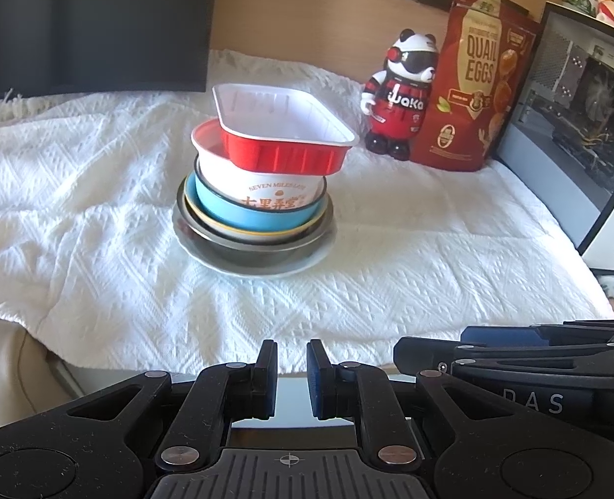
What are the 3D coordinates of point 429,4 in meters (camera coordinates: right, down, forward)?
(0.241, -0.471, 0.570)

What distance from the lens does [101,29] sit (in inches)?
17.33

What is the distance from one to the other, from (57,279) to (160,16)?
412 millimetres

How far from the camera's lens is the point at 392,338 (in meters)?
0.36

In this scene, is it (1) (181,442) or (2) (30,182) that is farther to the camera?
(2) (30,182)

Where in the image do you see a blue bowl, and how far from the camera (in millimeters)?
(248,217), 337 millimeters

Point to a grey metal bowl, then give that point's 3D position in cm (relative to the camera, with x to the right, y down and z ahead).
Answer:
(258, 254), at (-4.6, 0.5, 35.1)

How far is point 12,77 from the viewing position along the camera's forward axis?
0.44 meters

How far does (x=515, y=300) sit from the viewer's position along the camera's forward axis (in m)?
0.45

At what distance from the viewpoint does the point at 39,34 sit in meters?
0.41

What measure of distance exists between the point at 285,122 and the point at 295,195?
114 mm

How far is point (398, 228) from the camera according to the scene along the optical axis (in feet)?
1.66

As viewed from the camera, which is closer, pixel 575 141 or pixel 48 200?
pixel 48 200

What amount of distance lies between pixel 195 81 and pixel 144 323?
1.306 feet

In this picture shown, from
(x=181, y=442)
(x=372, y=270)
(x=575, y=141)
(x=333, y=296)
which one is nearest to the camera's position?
(x=181, y=442)

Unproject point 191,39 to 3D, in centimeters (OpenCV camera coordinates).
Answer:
(-17.2, -32.5, 48.2)

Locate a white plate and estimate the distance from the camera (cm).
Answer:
(317, 259), 37.6 cm

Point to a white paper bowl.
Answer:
(260, 188)

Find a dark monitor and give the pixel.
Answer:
[51,13]

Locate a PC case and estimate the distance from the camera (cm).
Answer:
(593, 131), 48.0 cm

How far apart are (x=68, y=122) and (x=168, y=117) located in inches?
6.58

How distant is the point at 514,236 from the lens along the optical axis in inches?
22.00

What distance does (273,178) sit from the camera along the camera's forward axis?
1.021 ft
